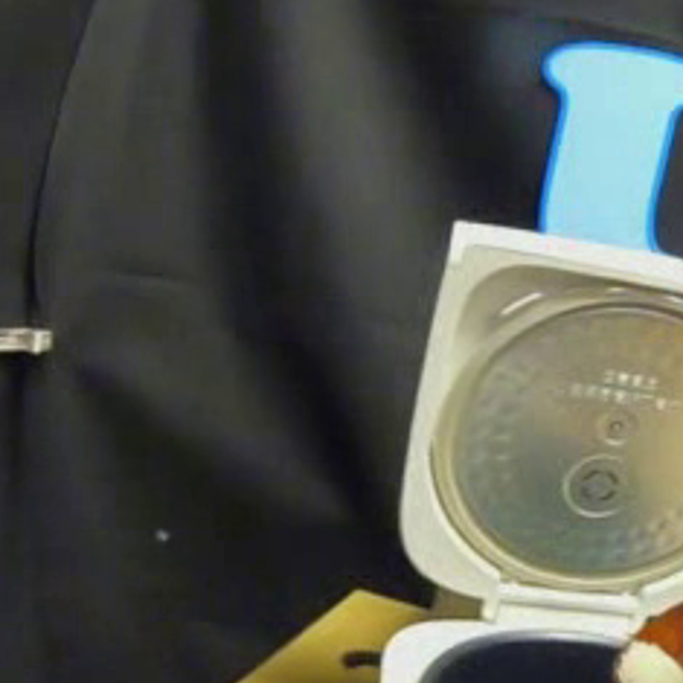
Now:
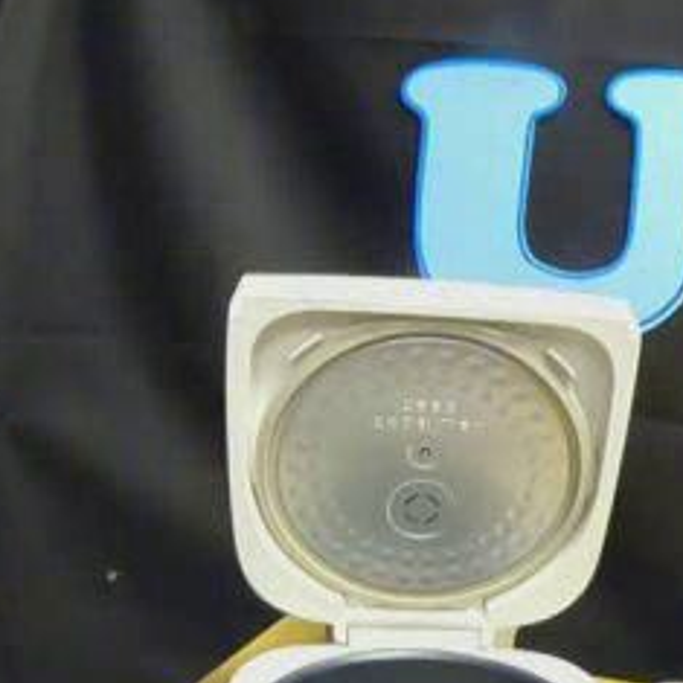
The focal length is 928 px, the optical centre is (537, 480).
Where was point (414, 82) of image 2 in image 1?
[559, 61]
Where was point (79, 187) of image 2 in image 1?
[187, 128]
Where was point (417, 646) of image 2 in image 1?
[574, 629]
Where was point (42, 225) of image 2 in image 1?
[140, 163]
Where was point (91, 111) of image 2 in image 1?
[209, 51]
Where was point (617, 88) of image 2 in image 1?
out of view
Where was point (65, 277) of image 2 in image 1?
[158, 220]
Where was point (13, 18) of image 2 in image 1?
out of view
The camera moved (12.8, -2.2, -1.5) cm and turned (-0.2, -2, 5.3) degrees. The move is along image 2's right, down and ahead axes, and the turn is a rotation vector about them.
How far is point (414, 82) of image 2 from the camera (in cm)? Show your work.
In image 1: (559, 61)
Lens distortion: too large to triangulate
Estimated depth ~ 82.5 cm
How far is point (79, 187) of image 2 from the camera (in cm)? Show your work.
In image 1: (187, 128)
Lens distortion: too large to triangulate
Estimated depth ~ 87.8 cm
